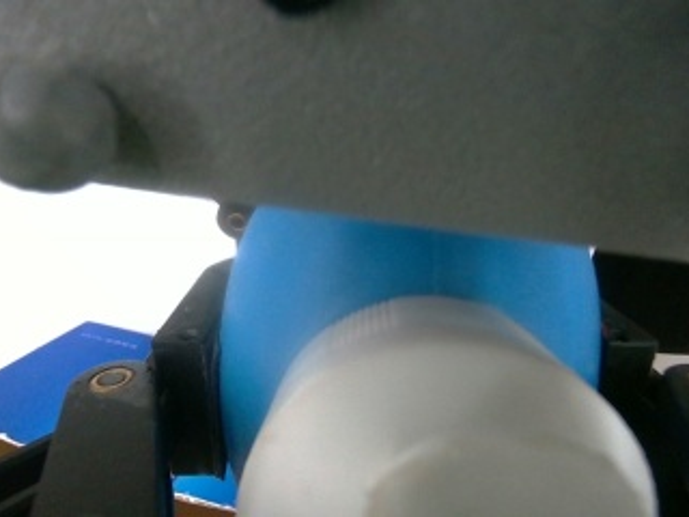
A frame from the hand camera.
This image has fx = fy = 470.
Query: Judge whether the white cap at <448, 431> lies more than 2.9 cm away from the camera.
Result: Yes.
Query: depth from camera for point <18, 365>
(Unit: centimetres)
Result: 31 cm.
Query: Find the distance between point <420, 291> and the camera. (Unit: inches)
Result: 3 in.
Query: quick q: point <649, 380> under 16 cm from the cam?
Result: Yes.
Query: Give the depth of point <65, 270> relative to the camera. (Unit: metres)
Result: 0.39 m.
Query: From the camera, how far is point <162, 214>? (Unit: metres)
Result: 0.37 m.
